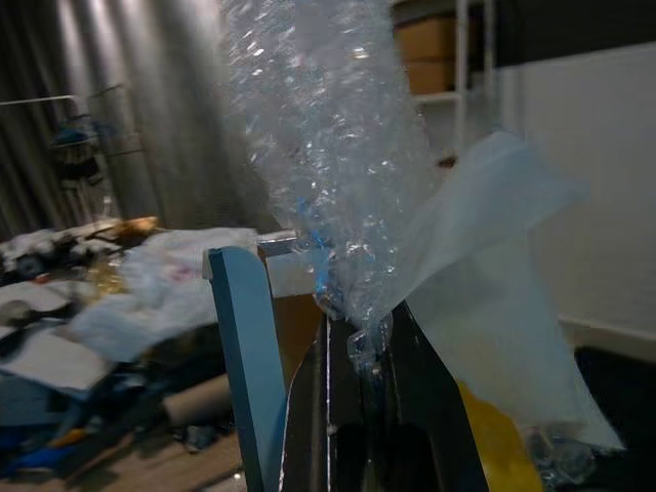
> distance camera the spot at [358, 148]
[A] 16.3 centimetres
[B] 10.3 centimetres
[B]
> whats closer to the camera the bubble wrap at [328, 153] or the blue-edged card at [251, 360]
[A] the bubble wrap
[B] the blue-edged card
[B]
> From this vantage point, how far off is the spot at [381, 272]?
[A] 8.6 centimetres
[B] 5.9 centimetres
[A]
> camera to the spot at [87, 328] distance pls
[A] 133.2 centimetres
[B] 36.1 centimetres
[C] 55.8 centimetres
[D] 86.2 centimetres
[B]
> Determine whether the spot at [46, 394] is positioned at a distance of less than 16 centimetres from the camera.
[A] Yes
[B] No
[B]
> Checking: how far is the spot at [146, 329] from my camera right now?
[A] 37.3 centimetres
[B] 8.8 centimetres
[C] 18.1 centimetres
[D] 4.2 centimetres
[A]
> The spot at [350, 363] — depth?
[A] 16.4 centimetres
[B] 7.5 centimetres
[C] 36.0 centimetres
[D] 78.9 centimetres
[B]
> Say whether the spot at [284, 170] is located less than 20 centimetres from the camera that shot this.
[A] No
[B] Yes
[B]
